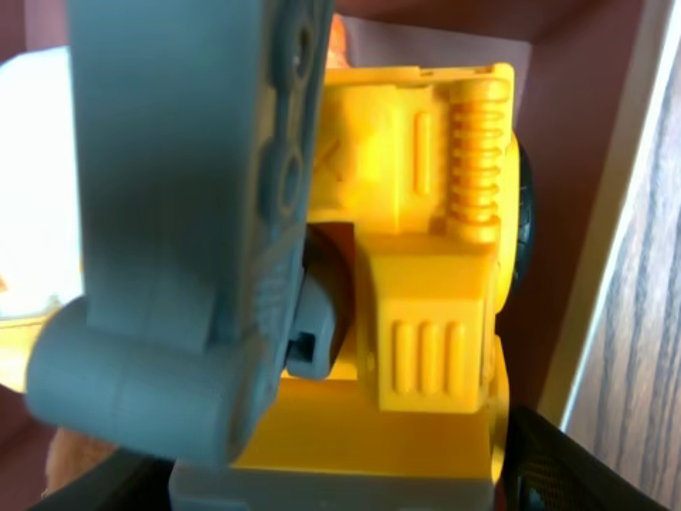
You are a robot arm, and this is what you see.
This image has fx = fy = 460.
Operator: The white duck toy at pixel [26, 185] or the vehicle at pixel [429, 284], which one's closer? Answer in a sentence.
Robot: Pretty sure it's the vehicle.
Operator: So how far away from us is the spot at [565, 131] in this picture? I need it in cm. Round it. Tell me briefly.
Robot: Estimated at 12 cm.
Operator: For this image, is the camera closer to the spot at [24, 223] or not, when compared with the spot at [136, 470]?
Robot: No.
